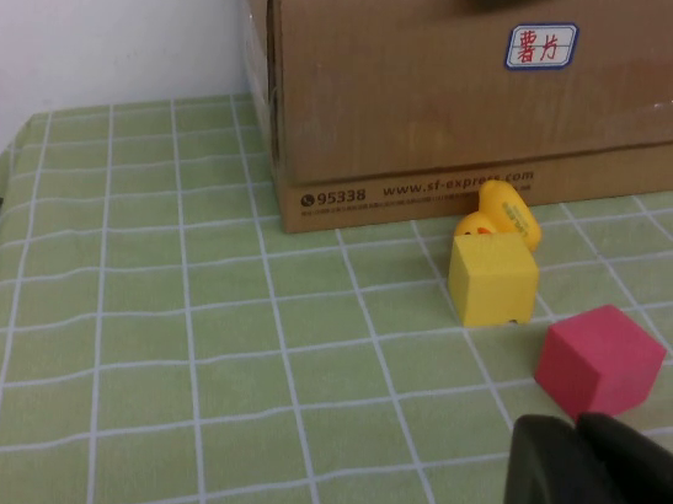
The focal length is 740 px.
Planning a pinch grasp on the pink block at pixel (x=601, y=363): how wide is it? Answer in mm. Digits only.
56
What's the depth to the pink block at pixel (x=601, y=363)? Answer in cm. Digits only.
34.5
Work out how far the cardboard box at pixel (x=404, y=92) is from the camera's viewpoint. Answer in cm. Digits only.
42.8
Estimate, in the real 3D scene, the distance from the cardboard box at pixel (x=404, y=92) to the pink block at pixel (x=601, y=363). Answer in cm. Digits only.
18.5
